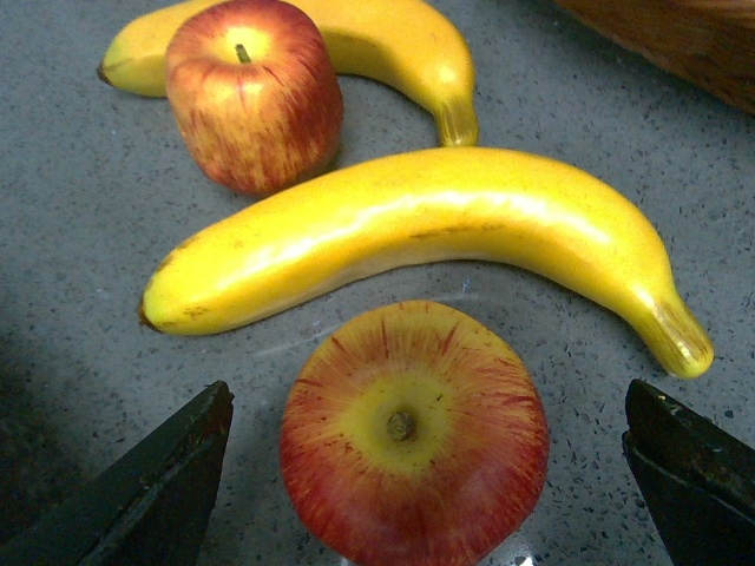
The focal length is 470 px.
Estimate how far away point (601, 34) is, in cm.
23.6
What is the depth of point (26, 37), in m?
0.29
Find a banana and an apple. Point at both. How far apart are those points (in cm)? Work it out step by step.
Banana: pixel (527, 211), depth ≈ 15.7 cm
Apple: pixel (415, 427), depth ≈ 10.8 cm
Gap in the image plane ≈ 7.1 cm
Depth gap = 15.7 − 10.8 = 4.9 cm
Total distance = √(gap in the image plane² + depth gap²) = √(7.1² + 4.9²) = 8.6 cm
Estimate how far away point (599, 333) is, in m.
0.17
